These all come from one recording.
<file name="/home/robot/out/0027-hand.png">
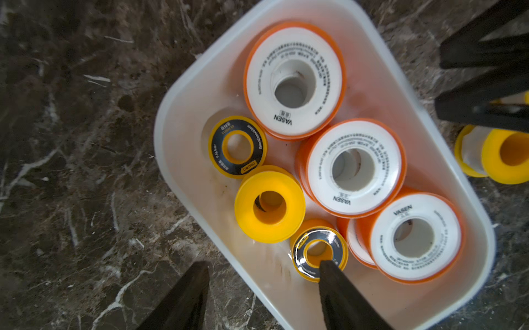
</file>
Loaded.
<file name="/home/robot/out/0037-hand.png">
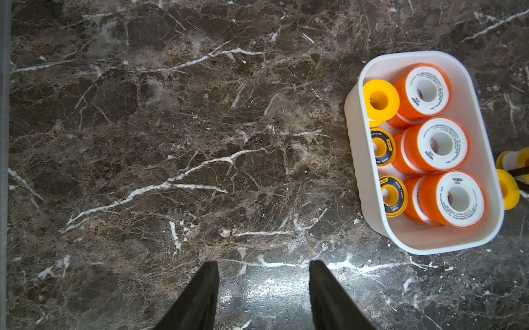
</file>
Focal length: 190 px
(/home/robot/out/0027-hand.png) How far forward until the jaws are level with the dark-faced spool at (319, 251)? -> 7.0 centimeters
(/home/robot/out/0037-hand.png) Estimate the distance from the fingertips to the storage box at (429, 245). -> 25.3 centimeters
